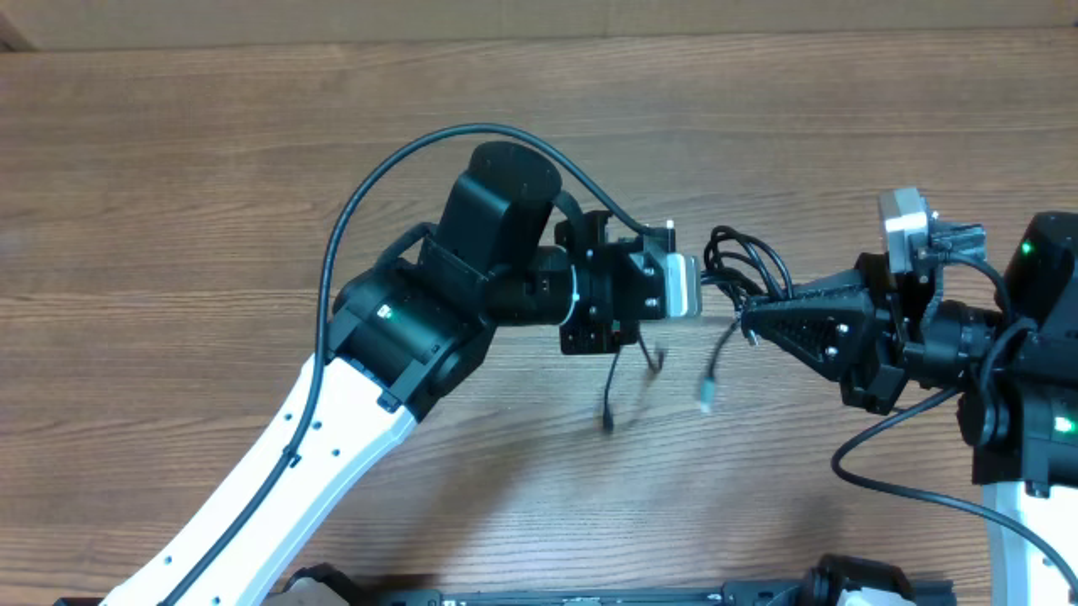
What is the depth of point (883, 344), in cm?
52.6
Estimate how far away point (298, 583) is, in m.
0.653
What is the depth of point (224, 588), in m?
0.392
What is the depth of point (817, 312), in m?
0.510
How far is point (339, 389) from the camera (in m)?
0.426
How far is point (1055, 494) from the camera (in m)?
0.428
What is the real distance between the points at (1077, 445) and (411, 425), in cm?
38.0
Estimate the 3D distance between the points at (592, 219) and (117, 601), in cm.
36.1
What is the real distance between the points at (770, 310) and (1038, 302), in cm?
15.8
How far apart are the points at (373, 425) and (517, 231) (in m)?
0.139
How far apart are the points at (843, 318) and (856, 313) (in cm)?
0.9
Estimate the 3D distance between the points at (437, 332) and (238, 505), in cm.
13.9
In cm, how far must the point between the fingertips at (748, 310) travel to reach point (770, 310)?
1.8
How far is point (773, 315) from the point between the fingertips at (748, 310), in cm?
1.9
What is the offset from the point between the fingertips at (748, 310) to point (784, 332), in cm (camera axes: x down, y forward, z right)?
1.5, -0.3, 2.4
